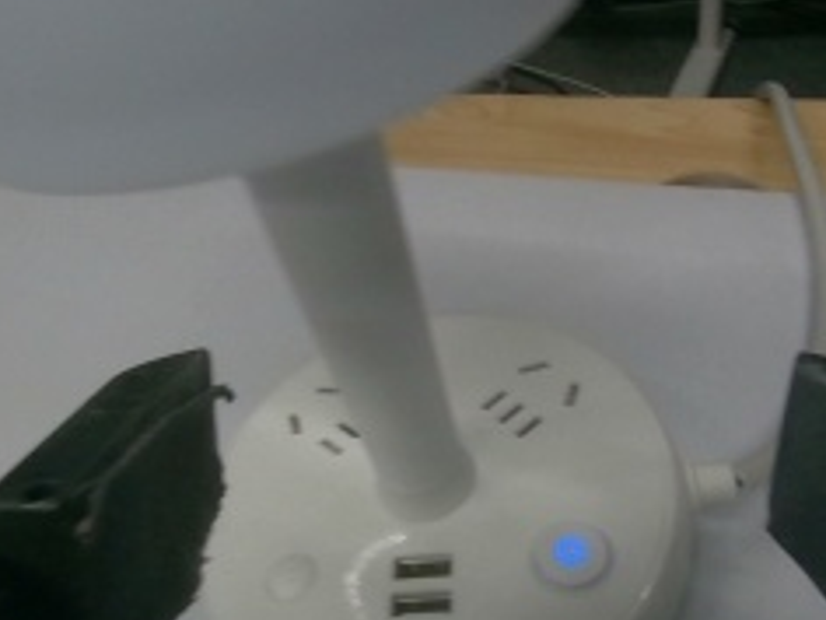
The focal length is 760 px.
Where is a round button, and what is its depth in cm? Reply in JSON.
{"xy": [572, 544], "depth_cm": 16.3}
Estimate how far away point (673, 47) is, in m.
1.721
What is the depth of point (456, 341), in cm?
21.4
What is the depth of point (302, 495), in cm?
18.8
